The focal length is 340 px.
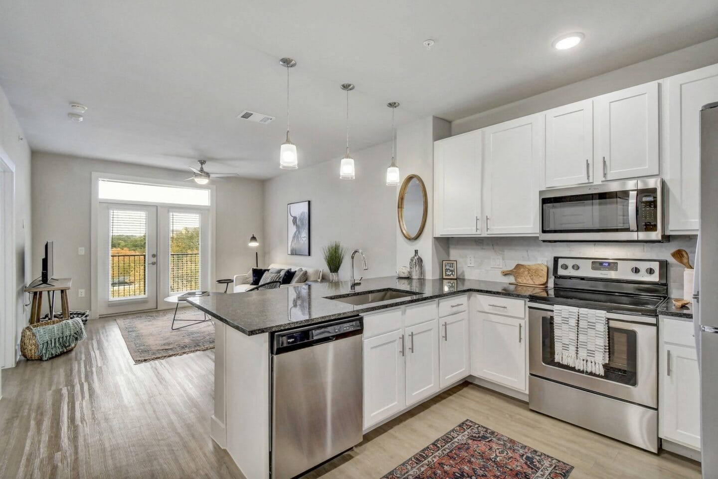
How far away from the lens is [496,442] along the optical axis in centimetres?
216

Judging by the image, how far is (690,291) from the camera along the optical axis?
2068 mm

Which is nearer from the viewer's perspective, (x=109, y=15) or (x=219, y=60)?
(x=109, y=15)

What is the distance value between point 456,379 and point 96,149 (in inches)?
219

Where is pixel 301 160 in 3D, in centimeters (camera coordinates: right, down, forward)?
(-93, -128, 555)

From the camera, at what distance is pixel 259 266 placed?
7.31 m

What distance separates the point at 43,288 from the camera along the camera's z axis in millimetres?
3896

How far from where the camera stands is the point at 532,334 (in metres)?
2.49

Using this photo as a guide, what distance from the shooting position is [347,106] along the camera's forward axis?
129 inches

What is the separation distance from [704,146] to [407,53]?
5.60ft

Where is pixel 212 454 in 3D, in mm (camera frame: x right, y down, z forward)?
(-885, 1296, 2057)

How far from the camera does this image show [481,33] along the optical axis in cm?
213

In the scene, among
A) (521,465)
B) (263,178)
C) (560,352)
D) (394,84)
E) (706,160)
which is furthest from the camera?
(263,178)

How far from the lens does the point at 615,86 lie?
2602mm

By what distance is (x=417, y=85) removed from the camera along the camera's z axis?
281 cm

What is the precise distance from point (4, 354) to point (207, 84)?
10.9 feet

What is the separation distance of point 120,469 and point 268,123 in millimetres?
3195

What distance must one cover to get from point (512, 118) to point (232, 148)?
361 centimetres

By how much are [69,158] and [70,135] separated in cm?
141

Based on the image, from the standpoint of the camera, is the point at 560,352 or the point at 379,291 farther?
the point at 379,291

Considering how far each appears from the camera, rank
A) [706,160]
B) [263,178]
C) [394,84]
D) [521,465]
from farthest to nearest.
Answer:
1. [263,178]
2. [394,84]
3. [521,465]
4. [706,160]

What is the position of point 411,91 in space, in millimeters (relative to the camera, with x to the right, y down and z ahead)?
(448, -1272, 2936)

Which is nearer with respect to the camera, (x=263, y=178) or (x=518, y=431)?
(x=518, y=431)
